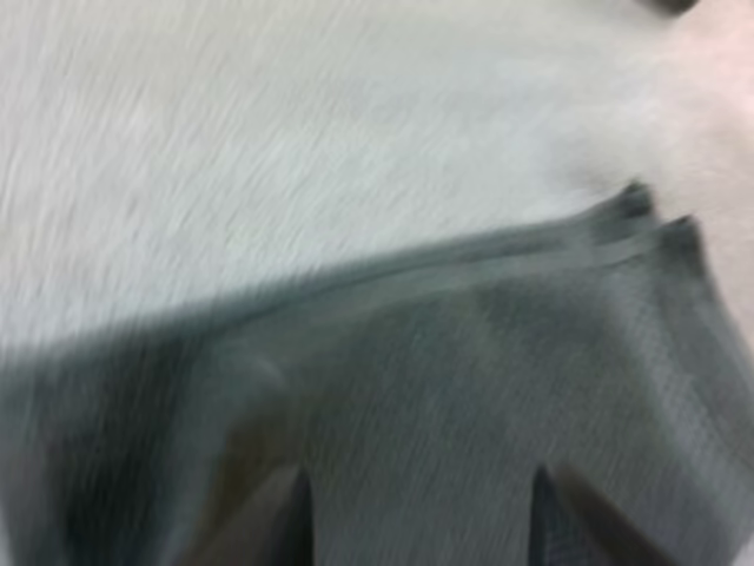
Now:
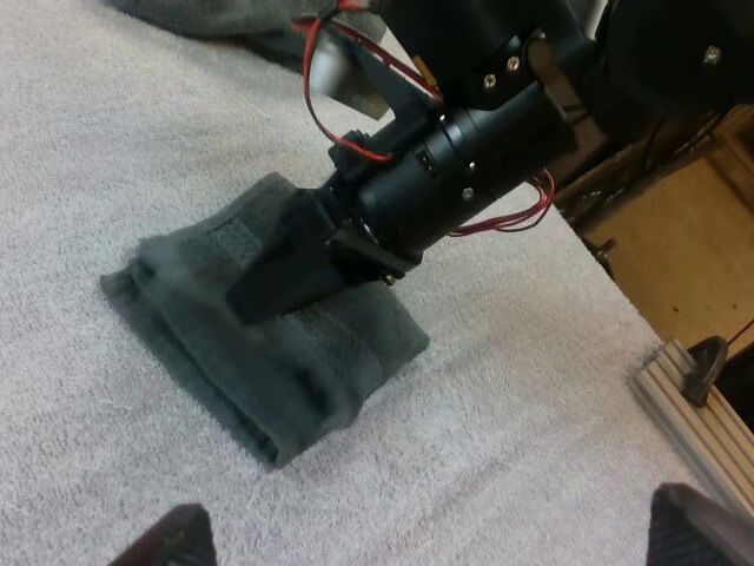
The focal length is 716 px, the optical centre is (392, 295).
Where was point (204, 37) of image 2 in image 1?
out of view
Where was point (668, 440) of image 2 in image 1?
out of view
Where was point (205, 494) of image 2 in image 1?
out of view
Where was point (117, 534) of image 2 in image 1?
out of view
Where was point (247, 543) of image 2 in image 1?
out of view
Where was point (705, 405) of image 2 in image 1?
out of view
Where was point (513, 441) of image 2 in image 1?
out of view
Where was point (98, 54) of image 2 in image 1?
out of view
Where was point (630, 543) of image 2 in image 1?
out of view
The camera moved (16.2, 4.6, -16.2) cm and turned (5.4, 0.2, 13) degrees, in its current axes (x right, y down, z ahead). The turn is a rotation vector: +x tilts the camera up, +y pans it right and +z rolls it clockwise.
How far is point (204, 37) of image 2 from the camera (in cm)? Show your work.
Same point in image 1: out of view, so can't triangulate
Depth ≈ 54.5 cm
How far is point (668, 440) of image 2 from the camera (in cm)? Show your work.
Same point in image 1: out of view, so can't triangulate
Depth ≈ 61.7 cm
